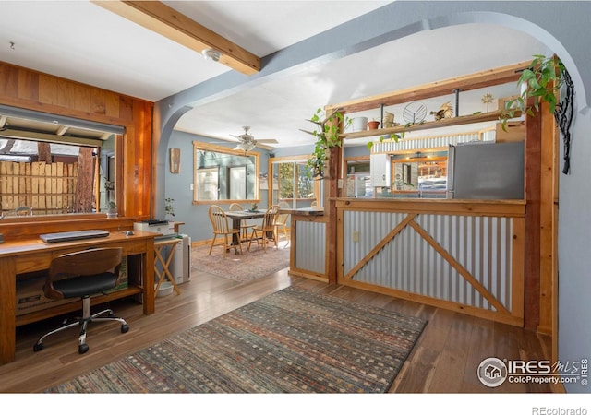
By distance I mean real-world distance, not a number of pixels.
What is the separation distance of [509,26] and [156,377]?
112 inches

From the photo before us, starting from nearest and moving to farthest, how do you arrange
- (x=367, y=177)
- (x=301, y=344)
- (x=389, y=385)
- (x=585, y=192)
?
(x=585, y=192), (x=389, y=385), (x=301, y=344), (x=367, y=177)

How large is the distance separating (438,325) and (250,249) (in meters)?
3.94

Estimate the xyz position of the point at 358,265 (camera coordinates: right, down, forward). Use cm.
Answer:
(78, 71, 344)

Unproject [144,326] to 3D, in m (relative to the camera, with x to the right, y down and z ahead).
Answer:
(-1.33, 1.04, 2.46)

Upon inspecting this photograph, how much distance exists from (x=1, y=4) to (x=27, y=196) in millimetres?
1799

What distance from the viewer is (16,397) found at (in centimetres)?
156

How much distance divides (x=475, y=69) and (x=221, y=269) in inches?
157

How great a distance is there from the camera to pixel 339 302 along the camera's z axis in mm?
2959

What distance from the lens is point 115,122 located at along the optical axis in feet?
10.6

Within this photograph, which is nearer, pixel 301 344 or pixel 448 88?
pixel 301 344

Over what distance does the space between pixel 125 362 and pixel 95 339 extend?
55cm

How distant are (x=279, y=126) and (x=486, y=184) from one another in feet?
12.2

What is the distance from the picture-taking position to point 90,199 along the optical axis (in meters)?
3.24

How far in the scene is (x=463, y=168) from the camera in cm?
287

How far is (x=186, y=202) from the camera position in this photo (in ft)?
19.4

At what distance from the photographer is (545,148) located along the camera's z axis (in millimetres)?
2318

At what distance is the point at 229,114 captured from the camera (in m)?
4.64

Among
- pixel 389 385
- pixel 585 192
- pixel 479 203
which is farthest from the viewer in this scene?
pixel 479 203

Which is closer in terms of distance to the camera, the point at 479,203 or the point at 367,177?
the point at 479,203

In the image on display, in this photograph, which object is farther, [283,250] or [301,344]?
[283,250]

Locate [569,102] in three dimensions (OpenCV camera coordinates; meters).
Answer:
(1.47, -0.56, 1.50)

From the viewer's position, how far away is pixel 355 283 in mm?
3471
